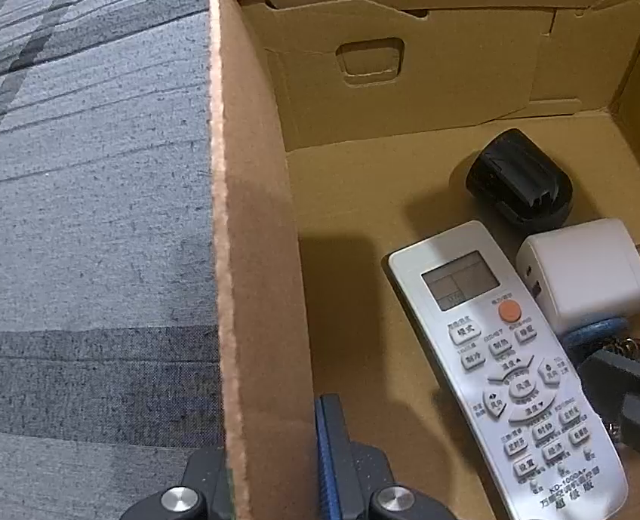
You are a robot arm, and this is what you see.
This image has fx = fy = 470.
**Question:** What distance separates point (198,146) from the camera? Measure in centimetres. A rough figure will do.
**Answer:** 25 cm

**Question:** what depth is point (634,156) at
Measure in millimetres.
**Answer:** 219 mm

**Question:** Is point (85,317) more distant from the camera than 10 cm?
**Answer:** yes

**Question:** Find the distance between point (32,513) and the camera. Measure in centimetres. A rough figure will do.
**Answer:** 16 cm

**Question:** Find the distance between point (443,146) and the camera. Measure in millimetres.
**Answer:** 230 mm

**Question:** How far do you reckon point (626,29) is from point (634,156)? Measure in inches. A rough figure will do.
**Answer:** 3 in

